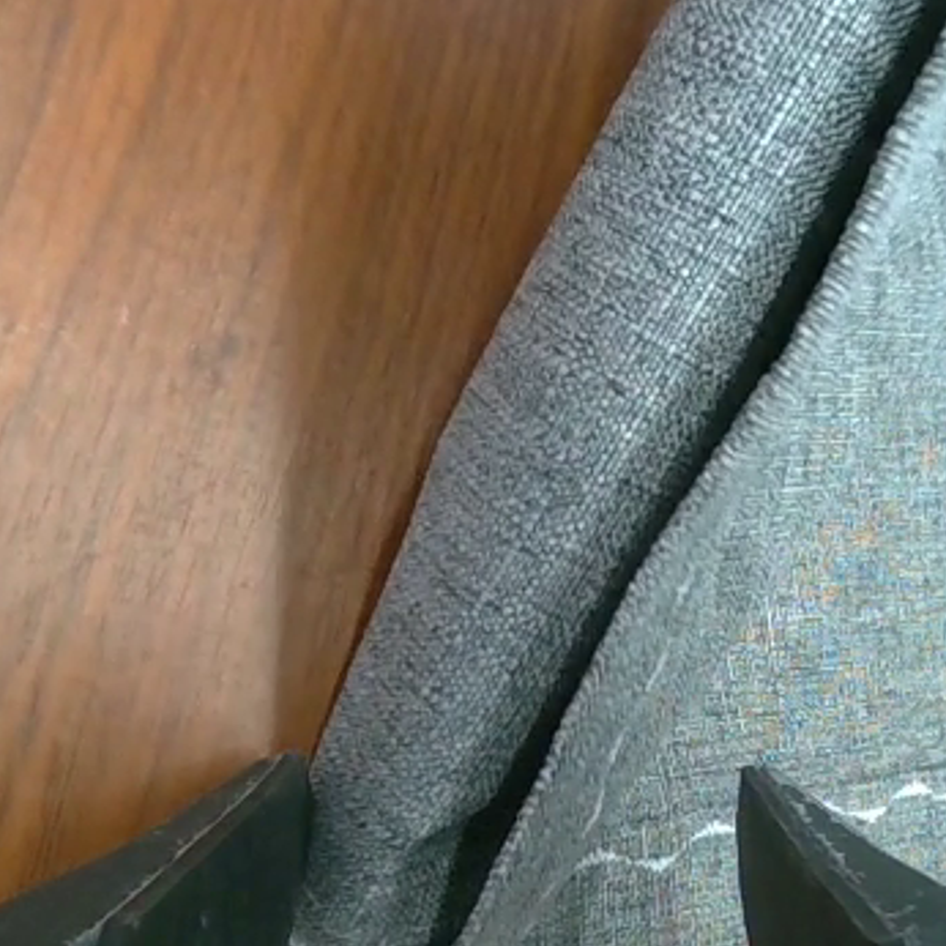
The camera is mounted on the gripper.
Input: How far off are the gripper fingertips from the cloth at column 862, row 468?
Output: The fingertips are 10.1 cm from the cloth at column 862, row 468.
